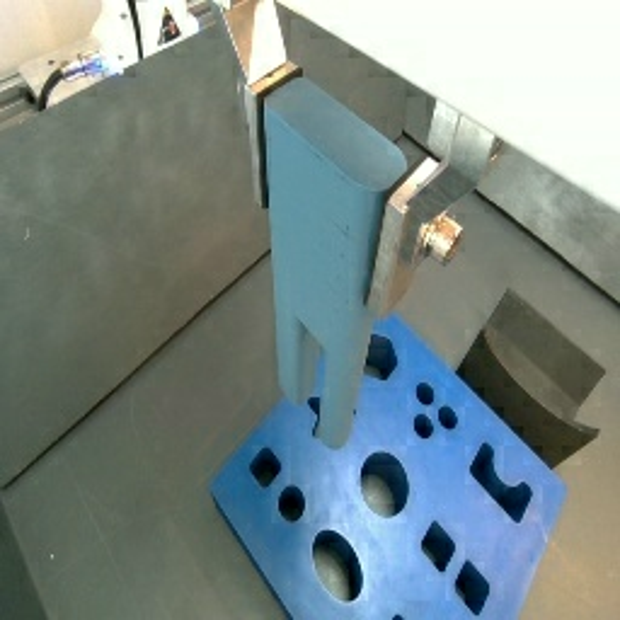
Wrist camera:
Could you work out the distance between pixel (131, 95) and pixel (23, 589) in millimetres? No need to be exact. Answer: 355 mm
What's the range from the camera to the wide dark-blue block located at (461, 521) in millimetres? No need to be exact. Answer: 323 mm
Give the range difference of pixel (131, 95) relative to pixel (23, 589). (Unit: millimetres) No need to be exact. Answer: 77 mm
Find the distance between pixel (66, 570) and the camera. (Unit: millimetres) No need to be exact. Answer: 333 mm
